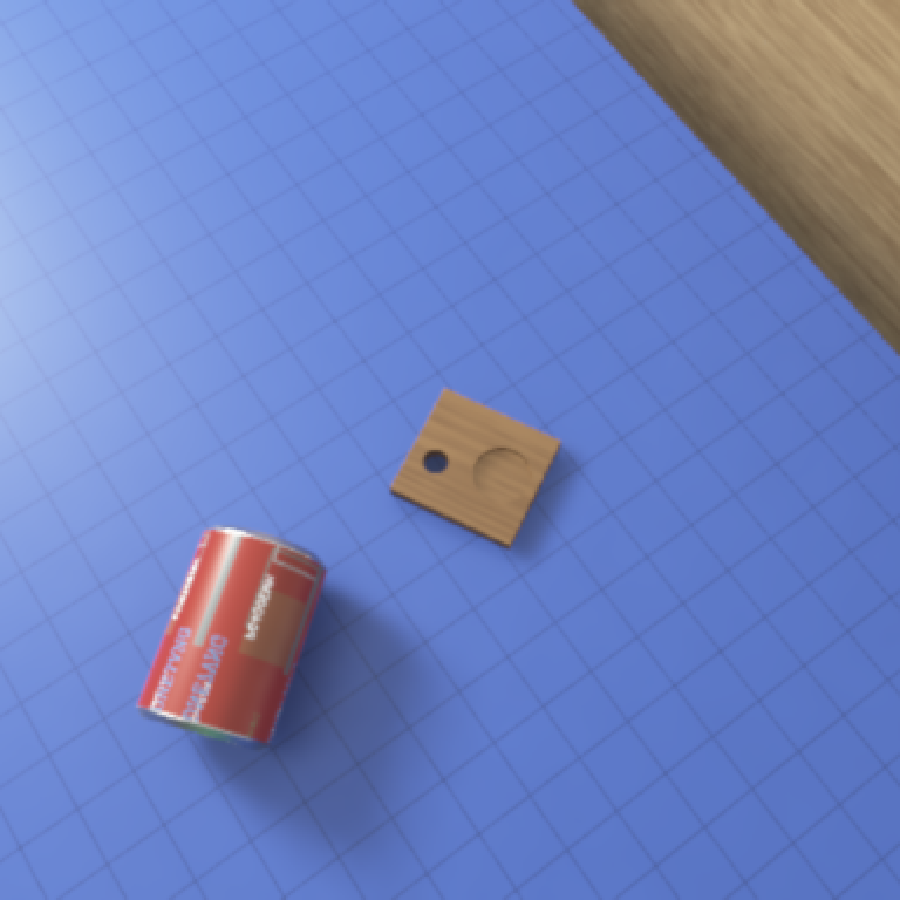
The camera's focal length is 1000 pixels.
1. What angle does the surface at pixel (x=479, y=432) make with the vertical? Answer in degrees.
90
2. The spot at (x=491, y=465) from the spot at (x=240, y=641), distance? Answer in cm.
19.2
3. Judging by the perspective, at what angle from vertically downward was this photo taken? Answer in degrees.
20
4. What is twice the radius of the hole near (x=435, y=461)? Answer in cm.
1.6
